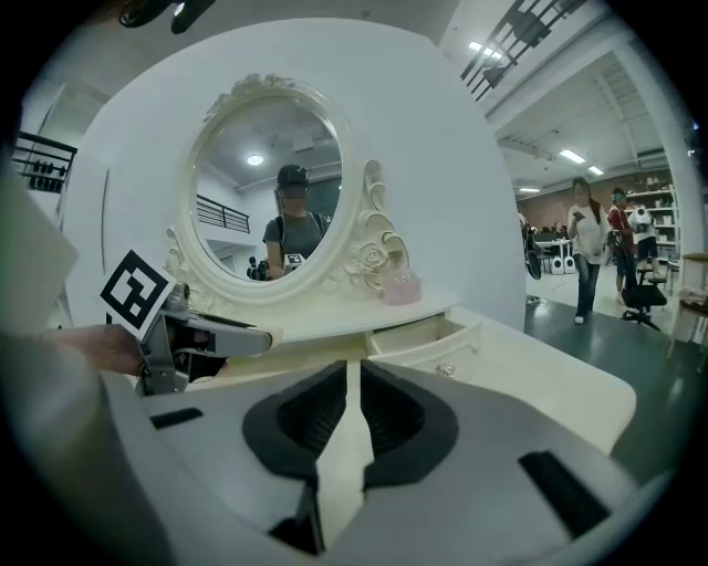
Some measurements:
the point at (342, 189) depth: 352 mm
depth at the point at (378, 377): 81 mm
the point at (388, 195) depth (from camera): 385 mm
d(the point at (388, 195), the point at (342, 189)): 118 mm
